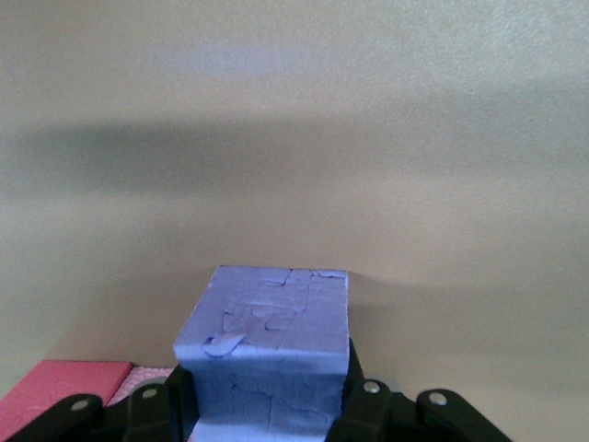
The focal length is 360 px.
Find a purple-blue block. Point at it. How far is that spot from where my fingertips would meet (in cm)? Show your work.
Where the fingertips would meet: at (273, 352), depth ≈ 16.4 cm
Purple-blue block: at (260, 344), depth ≈ 12.3 cm
Ahead = object depth - fingertip depth = 12.3 - 16.4 = -4.1 cm
Right of the fingertips ≈ -0.2 cm
Down from the fingertips ≈ -1.7 cm
Straight-line distance = sqrt(ahead^2 + right^2 + down^2) = sqrt((-4.1)^2 + (-0.2)^2 + (-1.7)^2) = 4.4 cm
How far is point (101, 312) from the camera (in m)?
0.19
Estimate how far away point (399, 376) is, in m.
0.18
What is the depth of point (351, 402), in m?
0.10
